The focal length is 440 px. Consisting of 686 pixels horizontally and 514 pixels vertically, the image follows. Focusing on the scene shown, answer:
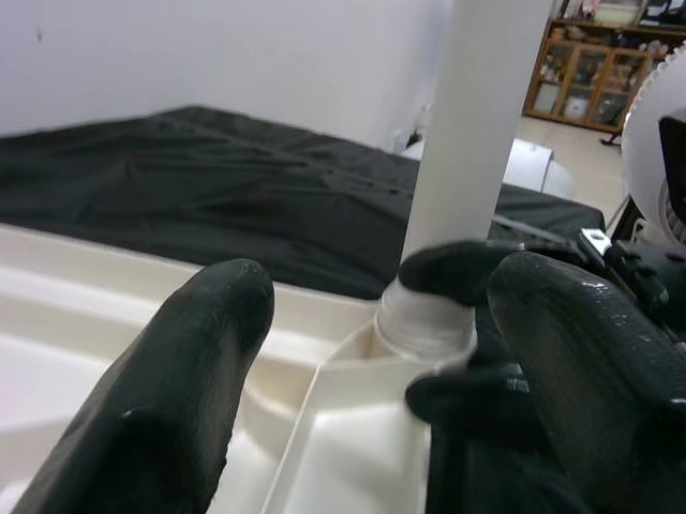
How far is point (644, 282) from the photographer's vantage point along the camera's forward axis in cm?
16.8

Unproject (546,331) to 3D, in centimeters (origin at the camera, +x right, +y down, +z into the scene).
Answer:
(3.6, 1.3, 7.7)

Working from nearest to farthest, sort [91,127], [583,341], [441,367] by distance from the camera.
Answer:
[583,341] < [441,367] < [91,127]

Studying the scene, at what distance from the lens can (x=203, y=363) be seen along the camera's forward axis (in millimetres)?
63

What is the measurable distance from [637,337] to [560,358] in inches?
0.50

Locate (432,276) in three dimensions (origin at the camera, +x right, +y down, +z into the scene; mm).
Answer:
(40, 9, 197)

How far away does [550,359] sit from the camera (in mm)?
75

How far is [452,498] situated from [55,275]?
25.6 centimetres

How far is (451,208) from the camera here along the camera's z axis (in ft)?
0.63

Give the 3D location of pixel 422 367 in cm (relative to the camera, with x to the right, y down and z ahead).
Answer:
(3.8, 5.5, 21.4)

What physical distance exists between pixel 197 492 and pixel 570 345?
62 mm

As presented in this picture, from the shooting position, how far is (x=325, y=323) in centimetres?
24.3

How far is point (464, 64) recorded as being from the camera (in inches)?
6.59

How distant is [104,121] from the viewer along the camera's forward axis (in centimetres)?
53.7

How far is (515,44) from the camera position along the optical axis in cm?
16.0

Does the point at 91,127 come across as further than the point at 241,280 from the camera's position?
Yes

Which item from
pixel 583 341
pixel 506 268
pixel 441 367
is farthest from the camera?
pixel 441 367

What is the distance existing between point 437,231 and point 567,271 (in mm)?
118

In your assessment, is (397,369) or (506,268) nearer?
(506,268)

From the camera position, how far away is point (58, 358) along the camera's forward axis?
0.738 feet

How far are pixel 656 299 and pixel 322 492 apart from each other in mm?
152

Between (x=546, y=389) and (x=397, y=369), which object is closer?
(x=546, y=389)

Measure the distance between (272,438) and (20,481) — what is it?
99 millimetres
